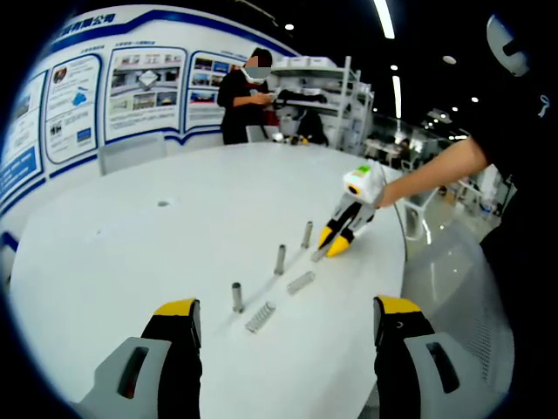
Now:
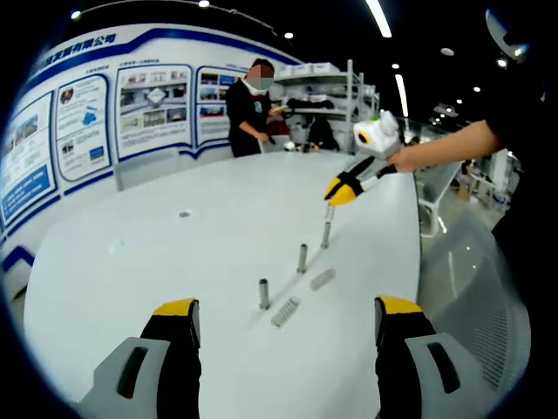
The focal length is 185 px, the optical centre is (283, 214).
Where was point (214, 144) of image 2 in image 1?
[202, 130]
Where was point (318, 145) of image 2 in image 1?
[307, 138]
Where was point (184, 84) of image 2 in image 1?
[177, 68]
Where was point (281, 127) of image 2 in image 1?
[271, 118]
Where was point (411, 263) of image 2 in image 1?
[395, 269]
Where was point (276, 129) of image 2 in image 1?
[266, 119]
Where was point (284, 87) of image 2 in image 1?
[278, 78]
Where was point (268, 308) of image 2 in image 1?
[242, 312]
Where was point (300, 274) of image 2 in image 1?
[277, 276]
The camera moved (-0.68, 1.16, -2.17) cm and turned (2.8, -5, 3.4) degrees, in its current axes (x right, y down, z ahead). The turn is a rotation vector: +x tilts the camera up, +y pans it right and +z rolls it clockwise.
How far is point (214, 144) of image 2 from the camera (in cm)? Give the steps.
Same point in image 1: (202, 130)
Lens distortion: too large to triangulate
Estimated depth ~ 226.6 cm
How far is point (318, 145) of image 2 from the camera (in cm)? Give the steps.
Same point in image 1: (307, 138)
Lens distortion: small
With the camera's turn undone = (307, 138) rotated by (-2.8, 5, -3.4) degrees = (319, 146)
Disparity in x = 319 - 318 = 1 px, too small to triangulate
Estimated depth ~ 230.2 cm
